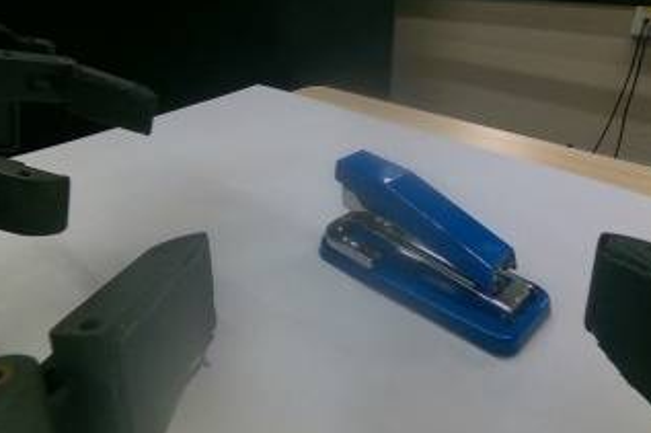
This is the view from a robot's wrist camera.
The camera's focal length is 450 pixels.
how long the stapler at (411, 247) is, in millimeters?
approximately 126 mm
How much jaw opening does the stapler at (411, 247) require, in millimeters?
approximately 57 mm
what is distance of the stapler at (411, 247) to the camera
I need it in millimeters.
approximately 243 mm
